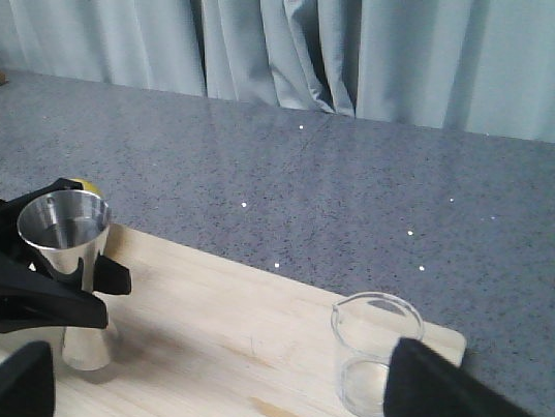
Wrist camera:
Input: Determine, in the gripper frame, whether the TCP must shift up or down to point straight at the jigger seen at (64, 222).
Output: down
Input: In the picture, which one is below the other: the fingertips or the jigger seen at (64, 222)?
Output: the fingertips
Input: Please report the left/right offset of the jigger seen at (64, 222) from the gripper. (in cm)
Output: 9.0 left
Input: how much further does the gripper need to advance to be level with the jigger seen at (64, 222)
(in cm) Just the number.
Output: 17.2
